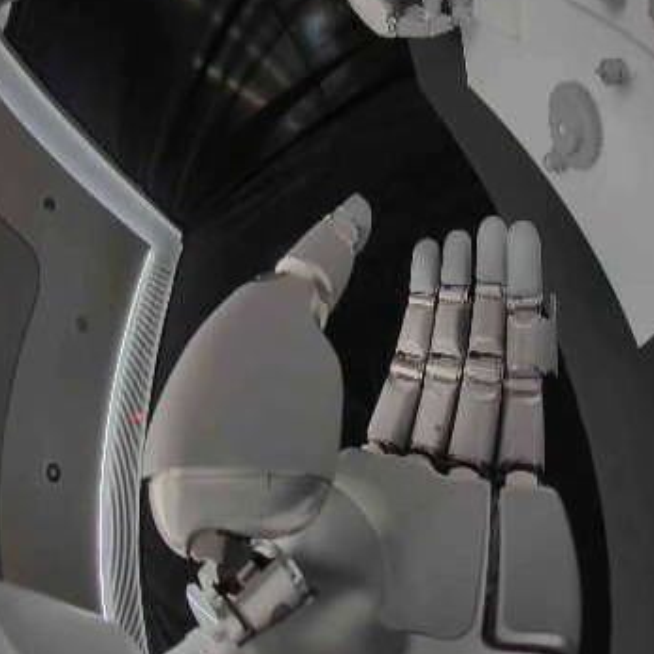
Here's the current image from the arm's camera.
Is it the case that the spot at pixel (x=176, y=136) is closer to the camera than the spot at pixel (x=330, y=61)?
No

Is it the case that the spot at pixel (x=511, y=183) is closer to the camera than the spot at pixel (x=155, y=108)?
Yes

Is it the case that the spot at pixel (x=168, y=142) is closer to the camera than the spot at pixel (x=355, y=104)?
No

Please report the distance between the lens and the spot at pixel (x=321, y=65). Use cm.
83.2

